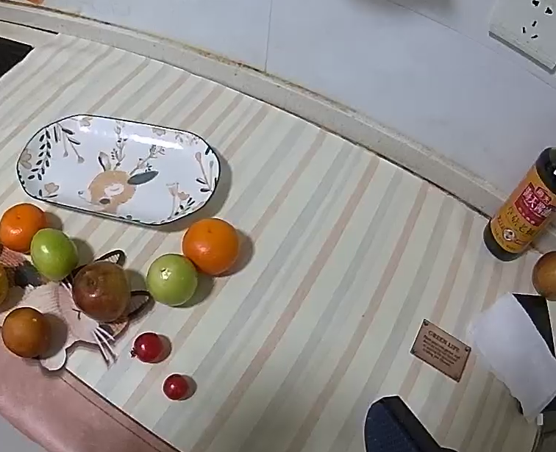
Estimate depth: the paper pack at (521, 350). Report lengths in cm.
50.9 centimeters
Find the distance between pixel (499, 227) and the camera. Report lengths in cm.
56.9 centimeters
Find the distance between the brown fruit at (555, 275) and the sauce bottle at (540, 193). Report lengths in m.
0.131 meters
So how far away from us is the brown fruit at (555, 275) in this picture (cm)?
54.1 centimeters
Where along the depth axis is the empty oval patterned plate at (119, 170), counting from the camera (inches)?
22.8 inches
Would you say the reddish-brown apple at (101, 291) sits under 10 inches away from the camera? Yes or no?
no
